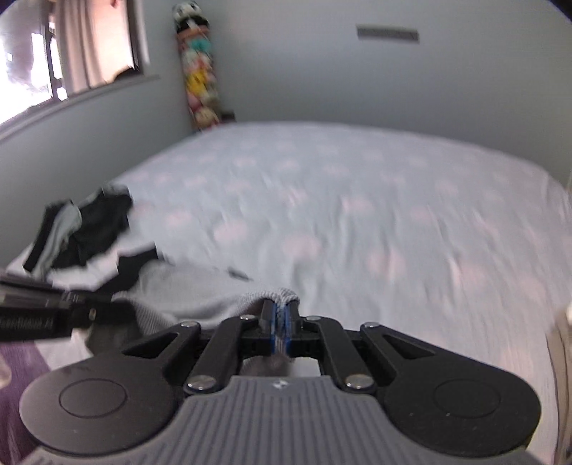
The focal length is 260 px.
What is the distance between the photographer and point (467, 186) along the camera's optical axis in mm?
584

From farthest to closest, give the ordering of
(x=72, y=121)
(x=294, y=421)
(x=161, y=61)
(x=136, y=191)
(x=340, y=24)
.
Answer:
1. (x=161, y=61)
2. (x=340, y=24)
3. (x=72, y=121)
4. (x=136, y=191)
5. (x=294, y=421)

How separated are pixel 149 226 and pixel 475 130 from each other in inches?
75.20

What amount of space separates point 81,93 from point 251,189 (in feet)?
4.799

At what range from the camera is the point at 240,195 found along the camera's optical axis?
0.628 m

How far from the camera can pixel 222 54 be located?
68.29 inches

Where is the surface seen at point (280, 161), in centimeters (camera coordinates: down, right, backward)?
(-24.4, -0.1, -77.9)

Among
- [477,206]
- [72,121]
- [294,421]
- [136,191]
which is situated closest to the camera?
[294,421]

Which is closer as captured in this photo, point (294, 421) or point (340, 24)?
point (294, 421)

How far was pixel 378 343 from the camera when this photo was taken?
2.95 inches

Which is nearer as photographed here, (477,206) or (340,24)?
(477,206)

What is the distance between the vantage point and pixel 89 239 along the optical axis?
1.673 ft

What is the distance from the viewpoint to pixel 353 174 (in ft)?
2.203

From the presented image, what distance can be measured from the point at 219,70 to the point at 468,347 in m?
2.313

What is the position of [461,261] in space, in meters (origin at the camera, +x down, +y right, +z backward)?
(0.032, 0.310, -0.385)

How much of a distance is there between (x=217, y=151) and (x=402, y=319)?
85.1 centimetres

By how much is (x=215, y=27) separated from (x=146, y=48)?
57.9cm

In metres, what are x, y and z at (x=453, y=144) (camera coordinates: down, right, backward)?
(-0.404, 0.709, -0.881)

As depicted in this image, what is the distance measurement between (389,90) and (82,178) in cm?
204.2

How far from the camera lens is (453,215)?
48.9cm

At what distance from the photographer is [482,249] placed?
0.397 meters

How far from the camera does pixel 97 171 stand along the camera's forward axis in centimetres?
138.5
